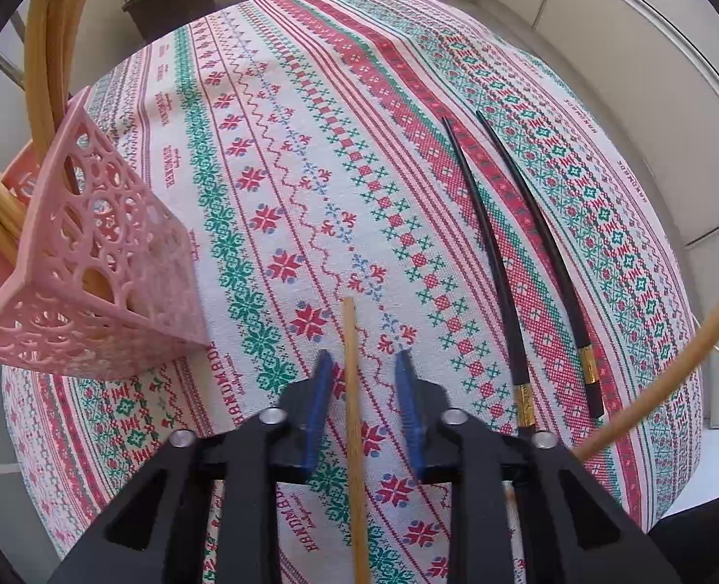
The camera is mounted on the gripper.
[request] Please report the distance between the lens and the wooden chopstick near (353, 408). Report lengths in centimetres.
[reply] The wooden chopstick near (353, 408) has a depth from the camera of 11.9 cm.
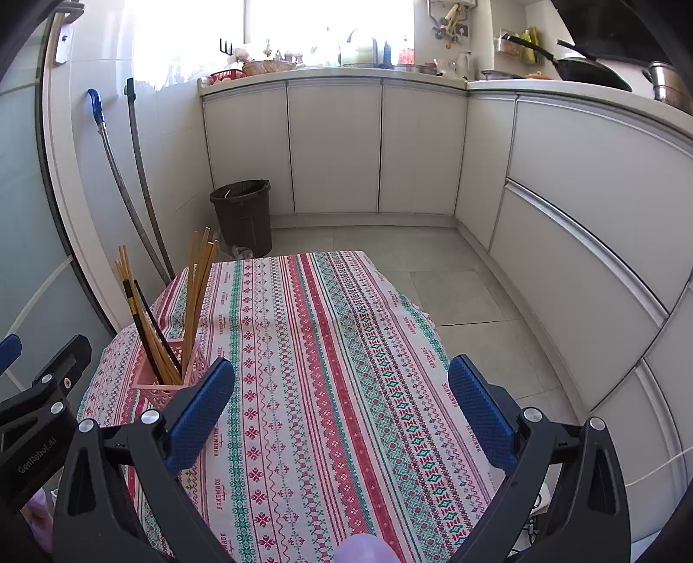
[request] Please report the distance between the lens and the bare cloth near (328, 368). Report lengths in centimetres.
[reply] The bare cloth near (328, 368) has a depth from the camera of 36.6 cm.
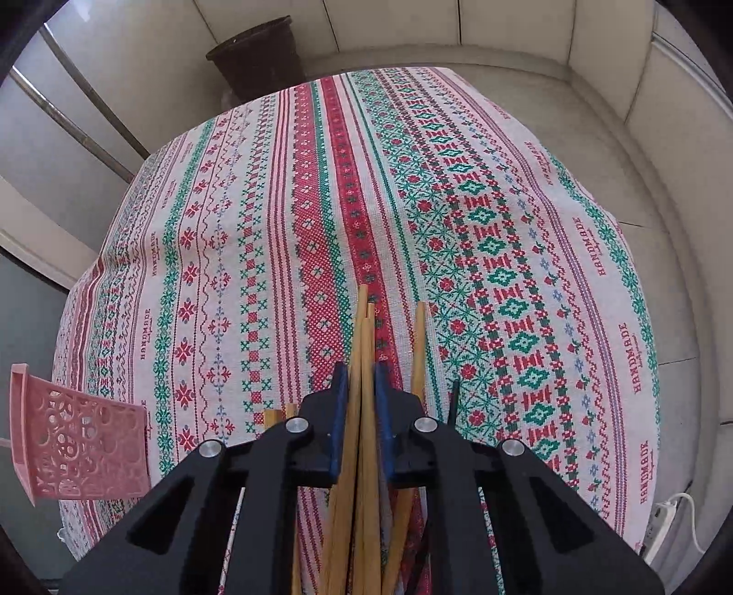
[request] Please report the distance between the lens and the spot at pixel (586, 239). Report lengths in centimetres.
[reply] The spot at pixel (586, 239) has a depth from the camera of 12.9 cm.
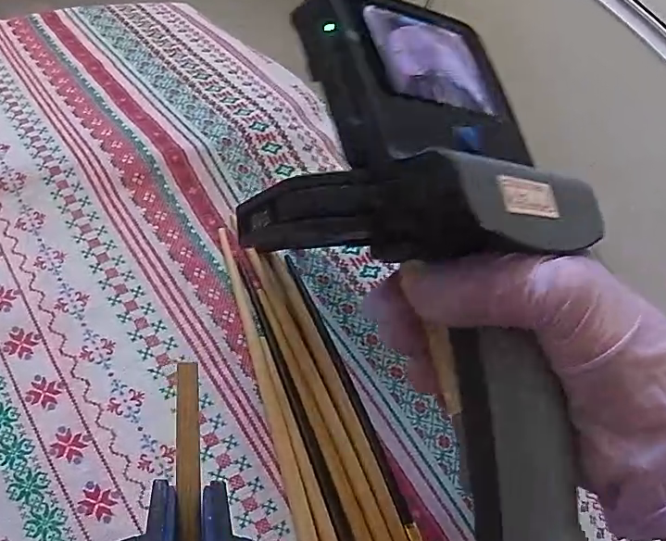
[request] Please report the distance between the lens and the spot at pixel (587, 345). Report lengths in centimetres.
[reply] The spot at pixel (587, 345) has a depth from the camera of 16.5 cm.
